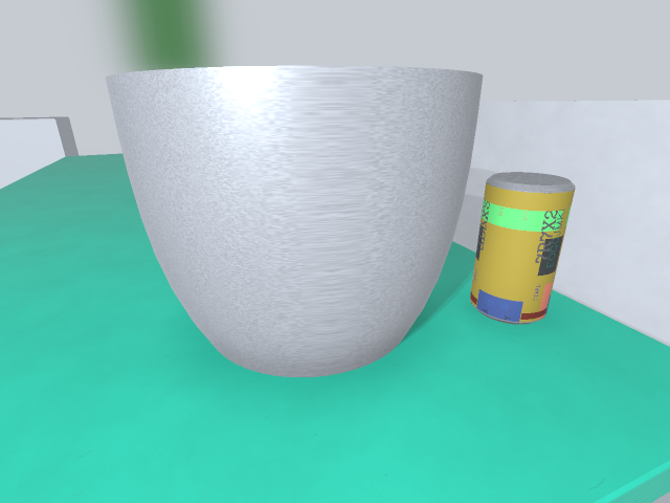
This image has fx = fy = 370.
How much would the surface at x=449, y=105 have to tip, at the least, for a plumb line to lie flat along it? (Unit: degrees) 0°.
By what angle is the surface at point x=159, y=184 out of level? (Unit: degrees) 87°.
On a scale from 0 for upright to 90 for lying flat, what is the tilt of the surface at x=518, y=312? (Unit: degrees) 0°.
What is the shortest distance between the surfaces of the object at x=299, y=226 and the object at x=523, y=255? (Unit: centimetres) 2.8 centimetres.
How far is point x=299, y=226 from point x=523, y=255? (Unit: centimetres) 20.2 centimetres.
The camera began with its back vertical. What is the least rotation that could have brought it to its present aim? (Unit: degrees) 22°.
